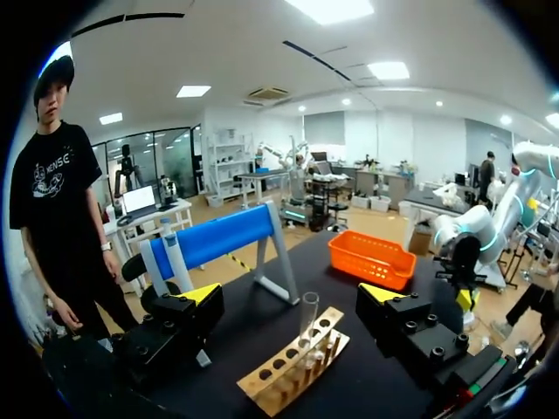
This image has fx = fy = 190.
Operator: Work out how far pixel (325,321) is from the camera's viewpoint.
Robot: 320mm
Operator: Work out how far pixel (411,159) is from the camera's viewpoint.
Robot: 3911mm
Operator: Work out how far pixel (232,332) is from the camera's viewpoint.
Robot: 373mm
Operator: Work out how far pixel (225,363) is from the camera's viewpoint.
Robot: 286mm
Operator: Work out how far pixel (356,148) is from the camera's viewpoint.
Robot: 4935mm
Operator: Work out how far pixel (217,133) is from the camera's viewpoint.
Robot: 4156mm
